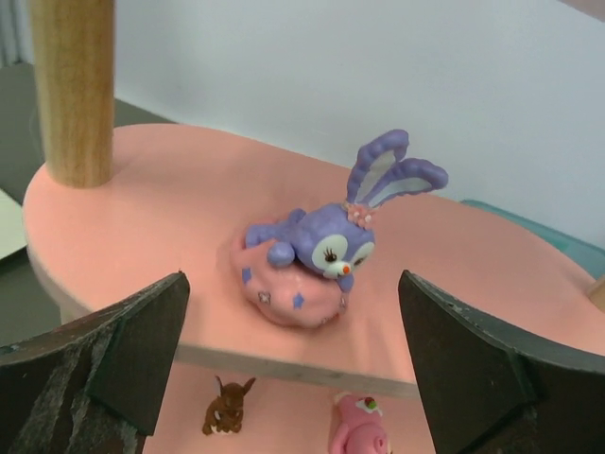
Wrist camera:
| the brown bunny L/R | left |
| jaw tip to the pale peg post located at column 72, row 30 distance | 13 centimetres |
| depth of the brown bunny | 26 centimetres |
